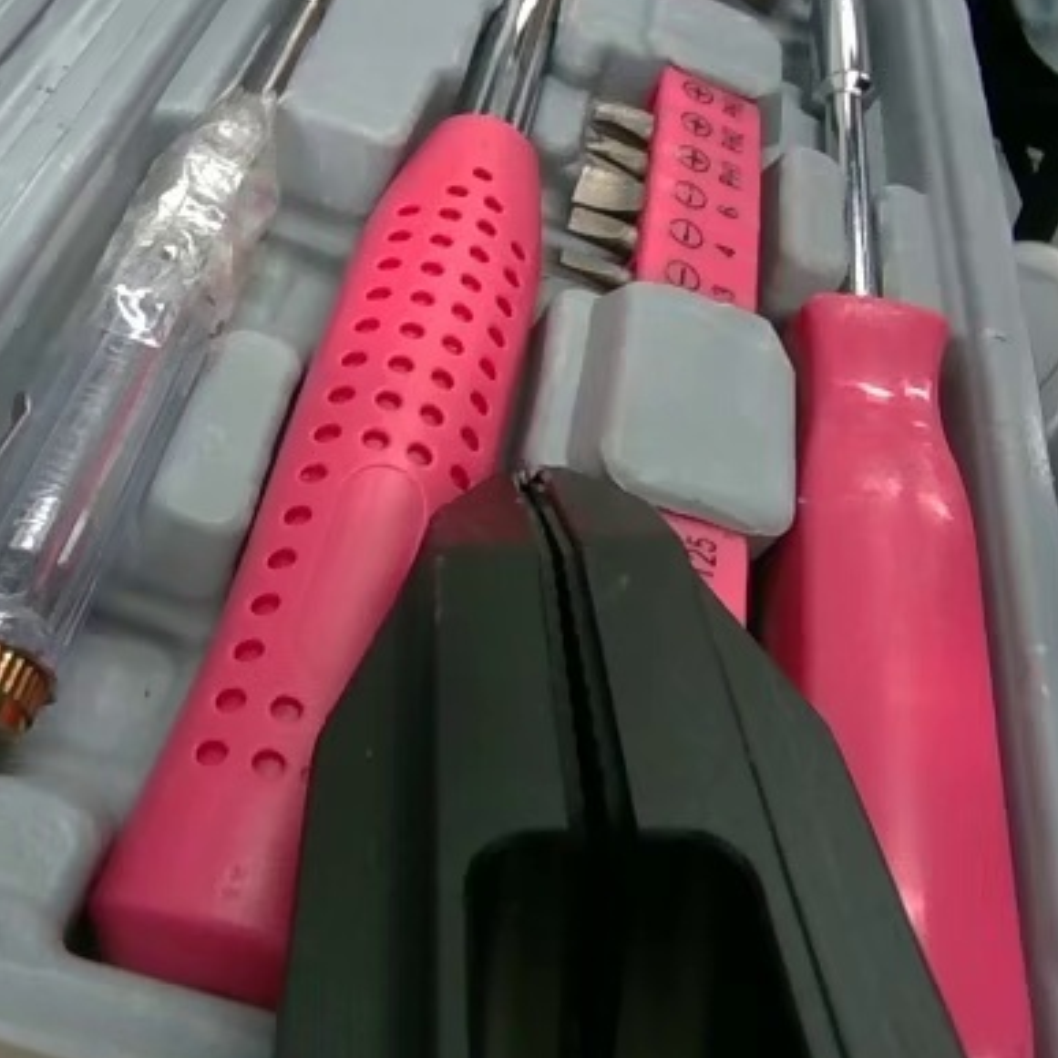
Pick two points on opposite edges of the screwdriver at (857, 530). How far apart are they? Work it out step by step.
Physical span ≈ 1.8 cm
Opposite edges: (786, 539), (968, 518)
Span in pixels = √((968 - 786)² + (539 - 518)²) = 183 px
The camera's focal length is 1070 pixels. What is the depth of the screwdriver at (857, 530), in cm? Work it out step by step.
Distance = focal length × physical span / span in pixels = 1070 × 1.8 / 183 = 10.5 cm
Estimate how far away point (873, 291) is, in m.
0.132
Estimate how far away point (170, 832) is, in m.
0.073
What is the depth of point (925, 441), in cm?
11.2
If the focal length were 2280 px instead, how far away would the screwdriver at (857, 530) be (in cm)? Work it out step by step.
Distance = focal length × physical span / span in pixels = 2280 × 1.8 / 183 = 22.4 cm
